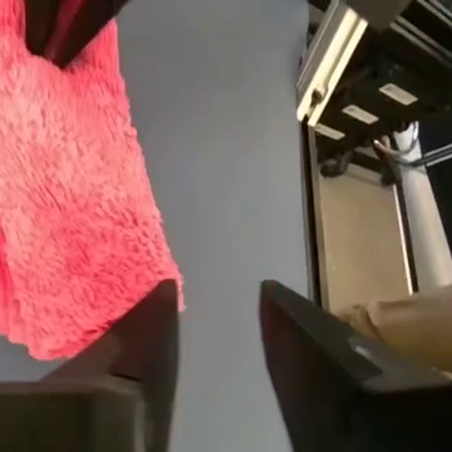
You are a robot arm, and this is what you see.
The approach-axis offset between the TCP and the small white tag @ x=392, y=89 is 338mm.
The TCP must translate sideways to align with the bright pink terry towel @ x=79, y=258, by 49mm left.
Seen from the wrist camera, the small white tag @ x=392, y=89 is offset from the fingertips by 202mm right.
To bring the jaws onto the small white tag @ x=392, y=89 vertically in the wrist view, the gripper should travel 50mm up.
